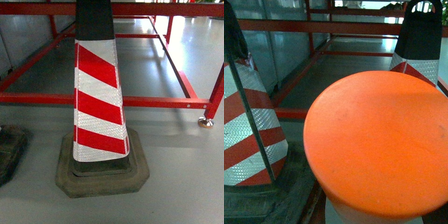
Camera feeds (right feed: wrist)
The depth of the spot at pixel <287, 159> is 31.1 inches.
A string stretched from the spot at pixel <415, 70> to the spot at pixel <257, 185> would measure 24.4 inches.
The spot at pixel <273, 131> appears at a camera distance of 26.3 inches.
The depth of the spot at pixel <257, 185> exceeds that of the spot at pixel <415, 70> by 5.8 inches.
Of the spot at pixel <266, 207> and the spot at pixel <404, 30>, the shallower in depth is the spot at pixel <404, 30>.
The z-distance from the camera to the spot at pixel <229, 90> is 20.2 inches.
